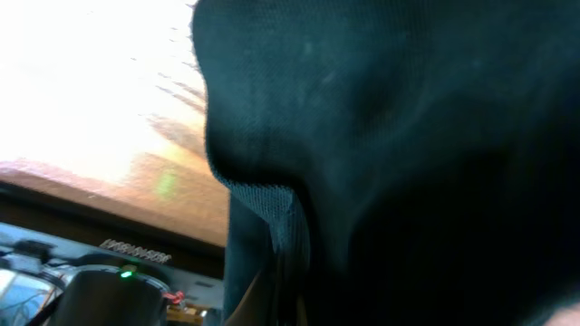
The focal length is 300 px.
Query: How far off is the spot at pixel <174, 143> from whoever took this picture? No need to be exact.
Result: 152 mm.
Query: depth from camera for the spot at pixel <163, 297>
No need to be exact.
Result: Depth: 198 mm.
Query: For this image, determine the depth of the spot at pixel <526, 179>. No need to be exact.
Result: About 145 mm.
